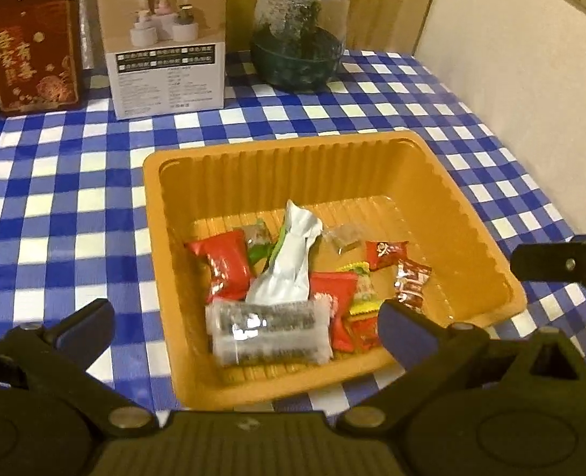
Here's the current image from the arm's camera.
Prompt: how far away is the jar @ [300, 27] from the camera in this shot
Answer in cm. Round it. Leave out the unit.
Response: 43

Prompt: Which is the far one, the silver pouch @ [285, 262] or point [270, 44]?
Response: point [270, 44]

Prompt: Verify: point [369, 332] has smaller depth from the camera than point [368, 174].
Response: Yes

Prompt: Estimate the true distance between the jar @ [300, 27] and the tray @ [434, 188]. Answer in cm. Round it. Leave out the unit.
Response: 25

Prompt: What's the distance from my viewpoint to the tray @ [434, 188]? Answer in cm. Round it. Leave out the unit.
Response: 37

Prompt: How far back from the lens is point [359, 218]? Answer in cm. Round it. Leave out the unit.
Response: 40

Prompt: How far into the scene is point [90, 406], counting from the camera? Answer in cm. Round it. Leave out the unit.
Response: 6

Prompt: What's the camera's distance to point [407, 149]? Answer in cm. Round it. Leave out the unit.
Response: 39

